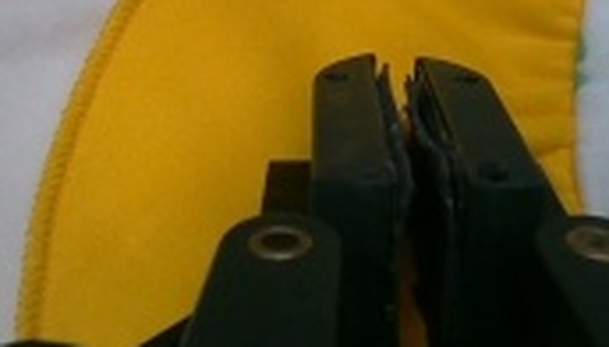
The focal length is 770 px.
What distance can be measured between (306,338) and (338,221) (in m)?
0.018

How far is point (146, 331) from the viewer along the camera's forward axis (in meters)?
0.088

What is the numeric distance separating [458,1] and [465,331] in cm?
4.7

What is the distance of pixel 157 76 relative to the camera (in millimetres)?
94

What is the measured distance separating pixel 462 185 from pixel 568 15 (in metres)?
0.051

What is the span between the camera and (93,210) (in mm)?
90

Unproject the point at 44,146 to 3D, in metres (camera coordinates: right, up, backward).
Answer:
(-0.033, 0.004, -0.100)

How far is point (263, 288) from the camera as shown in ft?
0.210

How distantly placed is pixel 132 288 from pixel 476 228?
0.129ft

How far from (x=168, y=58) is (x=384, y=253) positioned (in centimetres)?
3.8

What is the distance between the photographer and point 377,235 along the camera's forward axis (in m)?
0.075

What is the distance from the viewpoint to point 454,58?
0.102 meters

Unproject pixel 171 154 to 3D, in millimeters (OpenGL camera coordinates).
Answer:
(-16, 3, -92)

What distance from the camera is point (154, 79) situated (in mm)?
94

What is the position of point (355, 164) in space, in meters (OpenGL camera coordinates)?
(0.005, 0.001, -0.076)

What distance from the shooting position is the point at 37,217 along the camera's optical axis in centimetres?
9.7

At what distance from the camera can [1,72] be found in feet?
0.341
